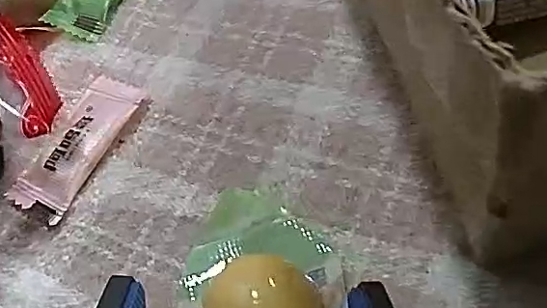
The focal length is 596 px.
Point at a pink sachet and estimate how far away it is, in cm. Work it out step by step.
Location: (77, 144)
Edges: (30, 212), (126, 84)
Size in the image = √((126 − 30)² + (212 − 84)²) = 160 px
Physical size ≈ 4.8 cm
Distance = focal length × physical size / size in the image = 596 × 4.8 / 160 = 17.9 cm
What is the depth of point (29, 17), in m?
0.204
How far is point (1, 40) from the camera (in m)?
0.173
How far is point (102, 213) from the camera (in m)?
0.156
